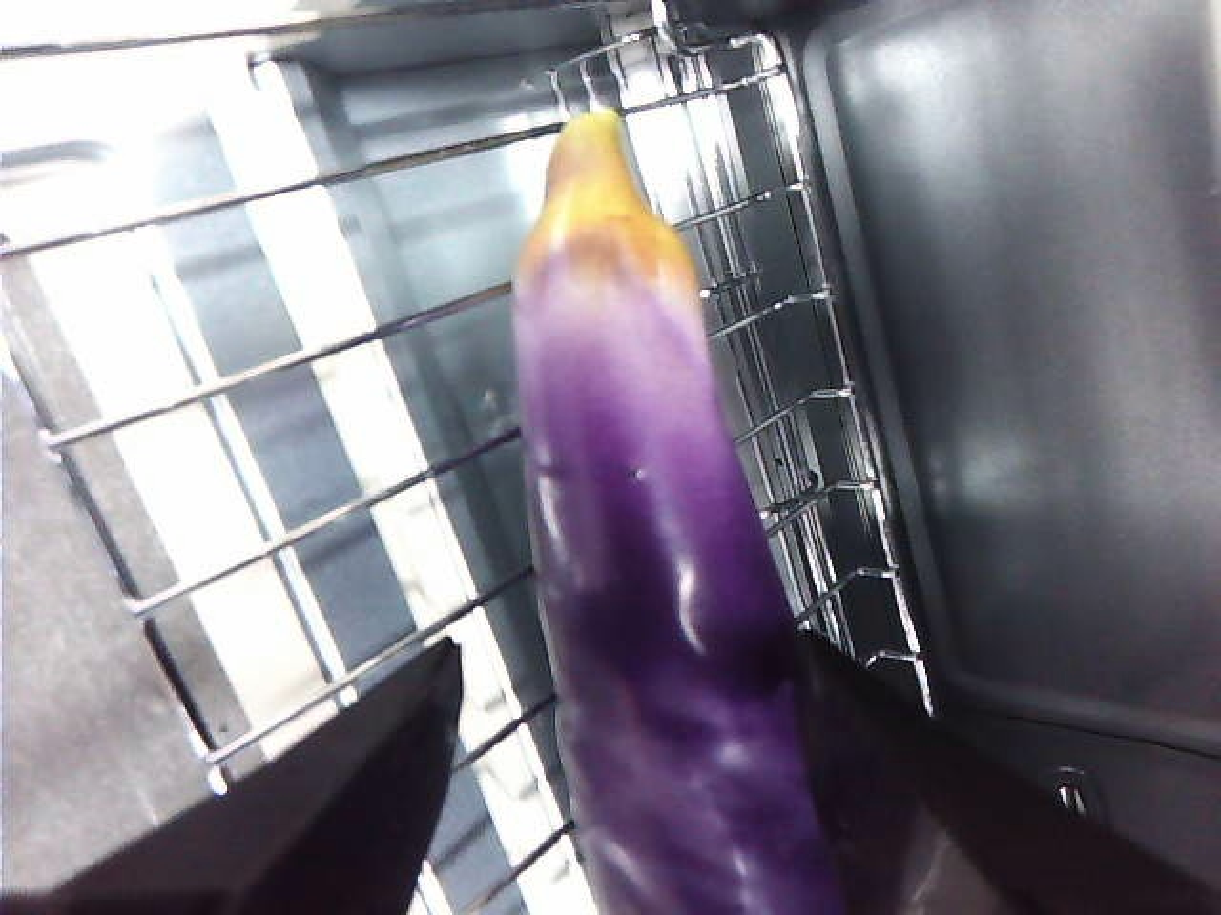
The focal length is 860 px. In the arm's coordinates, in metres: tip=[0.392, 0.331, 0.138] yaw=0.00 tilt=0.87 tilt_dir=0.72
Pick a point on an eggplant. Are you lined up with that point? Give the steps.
Eggplant: pixel (668, 620)
Where the gripper would land if lowered vertically: (632, 661)
Offset right in the image ~ -0.004 m
Offset up in the image ~ 0.006 m
Image right, in the arm's axes = (cos(yaw), sin(yaw)) = (cos(0.00), sin(0.00)) = (1.000, 0.000)
Image up, in the arm's axes = (-sin(yaw), cos(yaw)) = (0.000, 1.000)
Move = offset right * image right + offset up * image up = -0.004 * (1.000, 0.000) + 0.006 * (0.000, 1.000) = (-0.004, 0.006) m
New position = tip + move = (0.392, 0.331) + (-0.004, 0.006) = (0.388, 0.337) m
Length of the move = sqrt((-0.004)**2 + 0.006**2) = 0.007 m
Lined up (within 0.02 m)? 0.007 < 0.02, so yes
